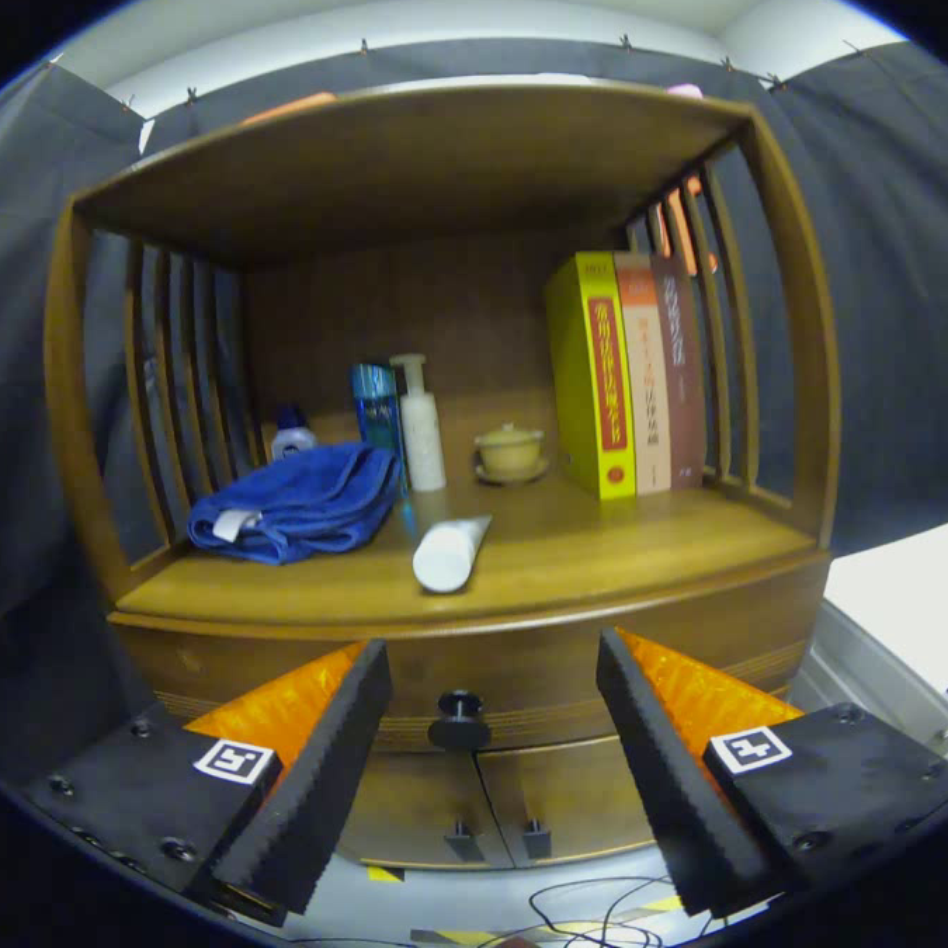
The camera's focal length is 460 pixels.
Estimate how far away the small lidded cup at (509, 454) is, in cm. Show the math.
Actual size ≈ 8.6 cm
Opposite edges: (474, 462), (544, 448)
Apparent size = √((544 - 474)² + (462 - 448)²) = 71 px
Depth = focal length · actual size / apparent size = 460 · 8.6 / 71 = 55.7 cm
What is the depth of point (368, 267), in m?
0.567
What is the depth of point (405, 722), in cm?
26.6
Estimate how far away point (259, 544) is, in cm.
35.9
